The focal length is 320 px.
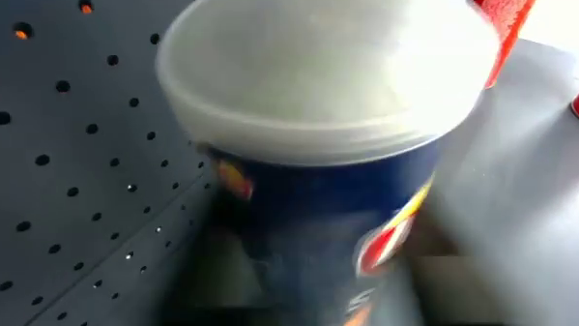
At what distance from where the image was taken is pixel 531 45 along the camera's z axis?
46.0cm

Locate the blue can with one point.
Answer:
(316, 177)

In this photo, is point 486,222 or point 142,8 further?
point 486,222

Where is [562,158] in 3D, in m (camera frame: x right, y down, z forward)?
(0.268, -0.005, 0.313)

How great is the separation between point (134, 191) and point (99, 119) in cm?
5.5

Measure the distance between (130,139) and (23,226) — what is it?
0.219ft

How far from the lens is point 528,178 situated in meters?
0.297

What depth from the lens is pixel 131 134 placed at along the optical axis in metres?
0.180

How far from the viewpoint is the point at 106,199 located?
0.606 ft

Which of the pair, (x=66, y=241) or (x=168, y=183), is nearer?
(x=66, y=241)

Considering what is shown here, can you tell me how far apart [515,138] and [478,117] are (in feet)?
0.144

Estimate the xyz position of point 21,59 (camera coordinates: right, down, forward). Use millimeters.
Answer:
(-108, -42, 128)

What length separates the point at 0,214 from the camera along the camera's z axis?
0.144 meters

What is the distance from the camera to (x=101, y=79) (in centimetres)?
15.4

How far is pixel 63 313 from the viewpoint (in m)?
0.200

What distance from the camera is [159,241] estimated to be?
24.1cm

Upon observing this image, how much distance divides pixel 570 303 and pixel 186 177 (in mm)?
287

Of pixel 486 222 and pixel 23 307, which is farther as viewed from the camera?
pixel 486 222
